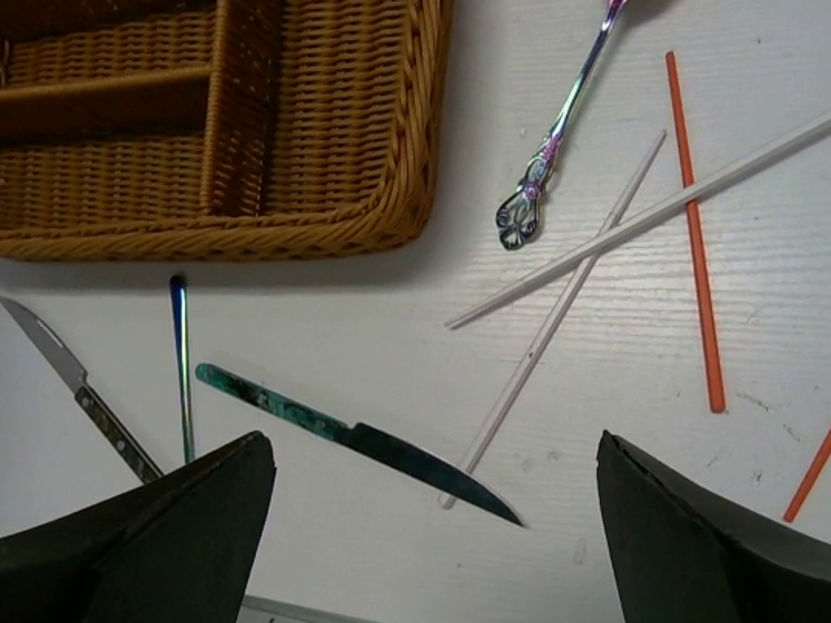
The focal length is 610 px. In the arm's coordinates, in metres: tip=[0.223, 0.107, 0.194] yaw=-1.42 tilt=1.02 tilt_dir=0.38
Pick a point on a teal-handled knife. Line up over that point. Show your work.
Teal-handled knife: at (361, 446)
Where the gripper would land: (565, 442)
Error right in the picture ≈ -0.119 m
Error up in the picture ≈ -0.003 m
Picture right, in the arm's axes = (cos(yaw), sin(yaw)) = (cos(-1.42), sin(-1.42)) = (0.150, -0.989)
Picture up, in the arm's axes = (-sin(yaw), cos(yaw)) = (0.989, 0.150)
Move = error right · picture right + error up · picture up = -0.119 · (0.150, -0.989) + (-0.003) · (0.989, 0.150) = (-0.021, 0.117) m
New position = tip + move = (0.223, 0.107) + (-0.021, 0.117) = (0.202, 0.224) m
Distance to move = √((-0.021)² + 0.117²) = 0.119 m
Lined up already (within 0.02 m)? 0.119 ≥ 0.02, so no
